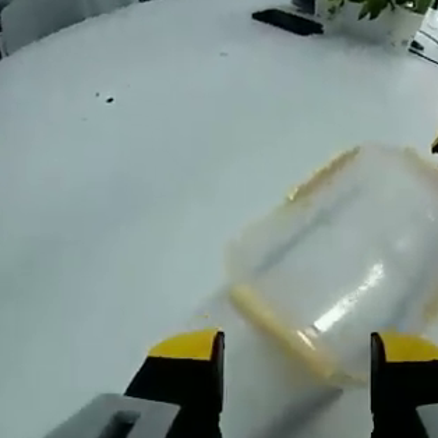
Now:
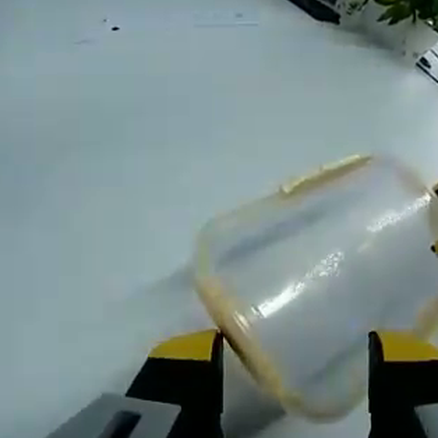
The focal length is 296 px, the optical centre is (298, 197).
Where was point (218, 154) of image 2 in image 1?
[232, 193]
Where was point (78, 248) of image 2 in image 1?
[124, 307]
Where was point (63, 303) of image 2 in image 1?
[119, 356]
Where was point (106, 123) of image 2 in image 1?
[124, 189]
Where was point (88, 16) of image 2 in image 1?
[82, 90]
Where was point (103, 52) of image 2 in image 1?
[105, 122]
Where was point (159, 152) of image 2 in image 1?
[178, 205]
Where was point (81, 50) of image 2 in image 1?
[85, 126]
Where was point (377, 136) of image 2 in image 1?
[382, 134]
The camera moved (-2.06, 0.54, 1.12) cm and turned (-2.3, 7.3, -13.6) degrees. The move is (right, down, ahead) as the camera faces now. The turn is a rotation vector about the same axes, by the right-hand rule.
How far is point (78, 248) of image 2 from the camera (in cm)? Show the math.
In image 1: (124, 307)
Lens distortion: too large to triangulate
Depth ≈ 15.1 cm
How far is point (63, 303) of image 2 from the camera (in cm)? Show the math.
In image 1: (119, 356)
Lens distortion: too large to triangulate
Depth ≈ 12.9 cm
